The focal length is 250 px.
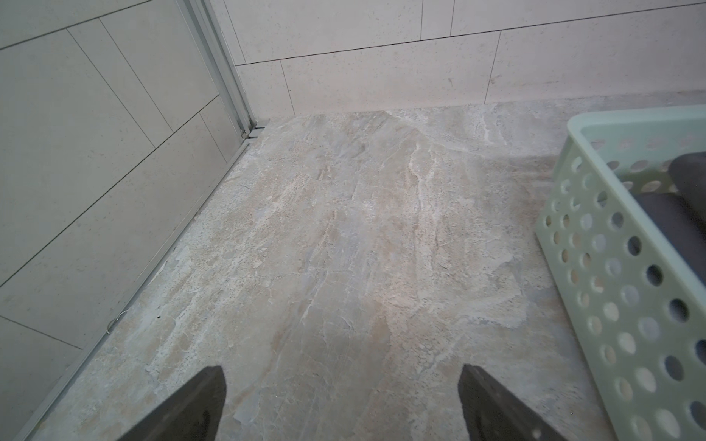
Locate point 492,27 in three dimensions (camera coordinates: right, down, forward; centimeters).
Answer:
(17.1, -22.2, 31.8)

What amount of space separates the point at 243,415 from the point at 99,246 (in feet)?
0.731

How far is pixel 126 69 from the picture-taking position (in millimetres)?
270

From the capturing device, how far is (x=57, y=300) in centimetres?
21.0

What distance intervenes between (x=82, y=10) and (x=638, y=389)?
46.5 cm

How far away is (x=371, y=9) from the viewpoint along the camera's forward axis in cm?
32.6

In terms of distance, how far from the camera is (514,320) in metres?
0.161

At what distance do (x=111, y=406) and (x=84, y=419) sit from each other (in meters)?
0.017

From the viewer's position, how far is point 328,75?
15.06 inches

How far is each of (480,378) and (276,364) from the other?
132 mm

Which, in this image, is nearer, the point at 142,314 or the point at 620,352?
the point at 620,352

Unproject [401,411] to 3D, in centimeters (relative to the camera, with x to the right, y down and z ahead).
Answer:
(2.7, 9.9, 14.0)

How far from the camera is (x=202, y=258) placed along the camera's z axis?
0.791 feet

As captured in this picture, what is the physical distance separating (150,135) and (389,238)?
299 mm

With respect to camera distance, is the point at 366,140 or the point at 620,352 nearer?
the point at 620,352

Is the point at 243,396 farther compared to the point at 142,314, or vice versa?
the point at 142,314

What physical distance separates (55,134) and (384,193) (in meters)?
0.298

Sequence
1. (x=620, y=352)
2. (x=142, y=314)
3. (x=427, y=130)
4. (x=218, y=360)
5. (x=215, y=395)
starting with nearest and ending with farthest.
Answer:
(x=215, y=395) < (x=620, y=352) < (x=218, y=360) < (x=142, y=314) < (x=427, y=130)

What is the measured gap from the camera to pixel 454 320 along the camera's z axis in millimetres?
167

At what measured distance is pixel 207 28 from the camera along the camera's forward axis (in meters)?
0.358

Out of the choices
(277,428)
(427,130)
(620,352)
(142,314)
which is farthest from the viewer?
(427,130)

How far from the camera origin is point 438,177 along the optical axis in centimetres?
25.8

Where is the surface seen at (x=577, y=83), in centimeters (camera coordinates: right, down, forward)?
(29.0, -16.6, 33.5)
